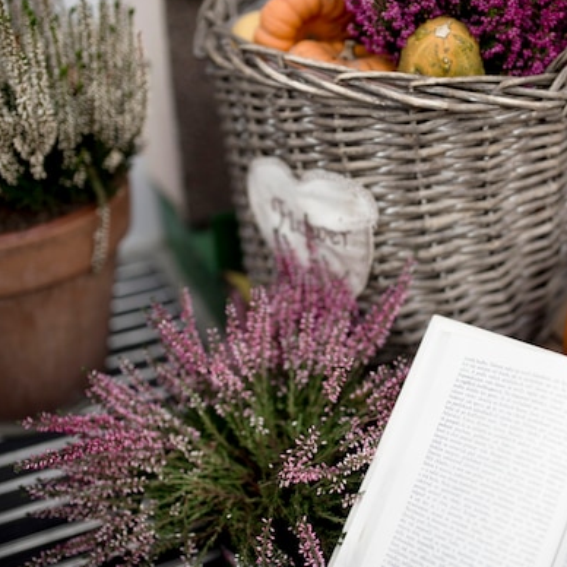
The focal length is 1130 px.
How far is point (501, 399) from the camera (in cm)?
98.2
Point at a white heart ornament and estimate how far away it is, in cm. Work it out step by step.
Position in the image: (316, 215)
Opposite edges: (247, 170), (373, 256)
Size in the image = √((373 - 247)² + (256 - 170)²) = 153 px
Real size ≈ 15.6 cm
Depth = focal length · real size / size in the image = 1130 · 15.6 / 153 = 115.2 cm
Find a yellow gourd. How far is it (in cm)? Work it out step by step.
Position in the image: (442, 50)
Opposite edges: (402, 50), (480, 51)
Size in the image = √((480 - 402)² + (51 - 50)²) = 78 px
Real size ≈ 7.2 cm
Depth = focal length · real size / size in the image = 1130 · 7.2 / 78 = 104.3 cm
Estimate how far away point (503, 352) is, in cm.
100.0
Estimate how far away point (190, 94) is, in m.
1.537
